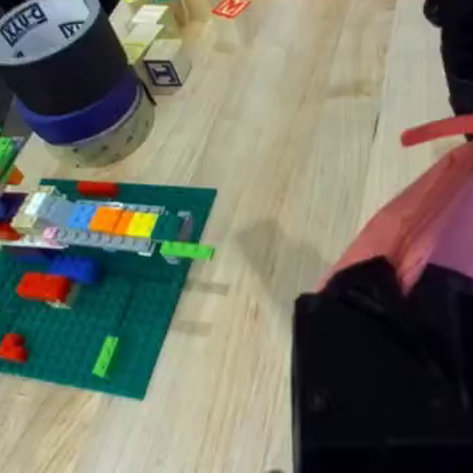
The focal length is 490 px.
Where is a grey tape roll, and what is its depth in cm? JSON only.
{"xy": [39, 32], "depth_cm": 40.1}
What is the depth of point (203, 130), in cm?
41.5
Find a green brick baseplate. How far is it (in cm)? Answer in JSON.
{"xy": [122, 307], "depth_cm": 32.6}
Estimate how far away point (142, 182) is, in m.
0.393
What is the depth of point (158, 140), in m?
0.418
